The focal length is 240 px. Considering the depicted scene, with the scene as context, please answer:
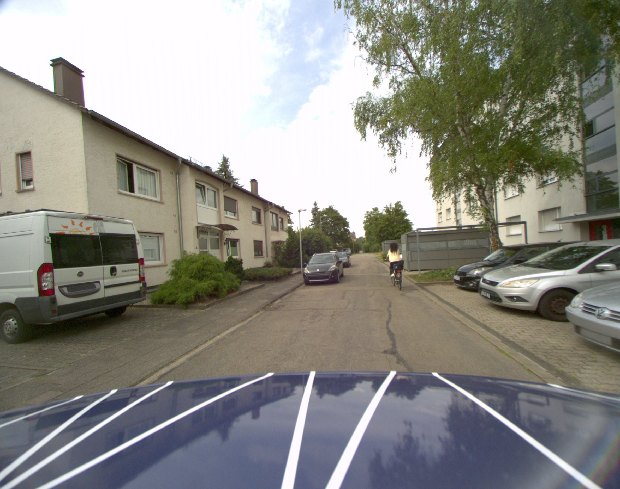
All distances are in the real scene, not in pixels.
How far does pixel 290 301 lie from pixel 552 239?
625 inches

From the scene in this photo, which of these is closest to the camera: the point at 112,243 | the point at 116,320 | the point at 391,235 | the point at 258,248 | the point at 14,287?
the point at 14,287

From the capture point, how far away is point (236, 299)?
8.43 metres

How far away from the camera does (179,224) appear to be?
446 inches

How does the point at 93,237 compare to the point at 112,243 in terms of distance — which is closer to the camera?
the point at 93,237

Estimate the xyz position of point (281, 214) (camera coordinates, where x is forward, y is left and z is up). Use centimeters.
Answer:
(2601, 308, 321)

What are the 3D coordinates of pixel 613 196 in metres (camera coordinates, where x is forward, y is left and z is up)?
(11.61, -15.00, 2.38)

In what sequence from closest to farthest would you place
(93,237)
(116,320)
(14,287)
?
1. (14,287)
2. (93,237)
3. (116,320)

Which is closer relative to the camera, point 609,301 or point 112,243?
point 609,301

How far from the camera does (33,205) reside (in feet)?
26.7

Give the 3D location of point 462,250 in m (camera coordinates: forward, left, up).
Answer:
(13.31, -8.61, -0.36)

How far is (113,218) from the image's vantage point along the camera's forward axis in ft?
28.0

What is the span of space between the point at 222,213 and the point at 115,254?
8.42 metres

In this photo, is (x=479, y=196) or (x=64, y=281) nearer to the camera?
(x=64, y=281)

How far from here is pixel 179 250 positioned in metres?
11.2

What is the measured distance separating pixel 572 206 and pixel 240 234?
759 inches

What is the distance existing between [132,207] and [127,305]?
16.6ft

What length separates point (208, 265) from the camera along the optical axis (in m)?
7.69

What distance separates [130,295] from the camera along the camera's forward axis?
231 inches

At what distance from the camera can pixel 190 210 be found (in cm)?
1136

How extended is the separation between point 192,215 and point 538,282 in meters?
12.4

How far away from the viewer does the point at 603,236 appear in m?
11.1

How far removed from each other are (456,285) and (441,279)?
6.40 ft
